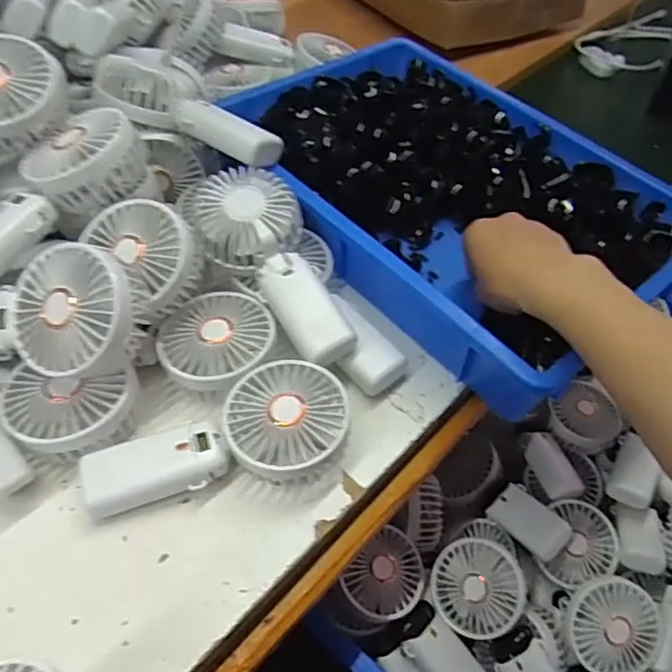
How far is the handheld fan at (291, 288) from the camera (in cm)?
47.3
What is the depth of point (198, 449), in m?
0.397
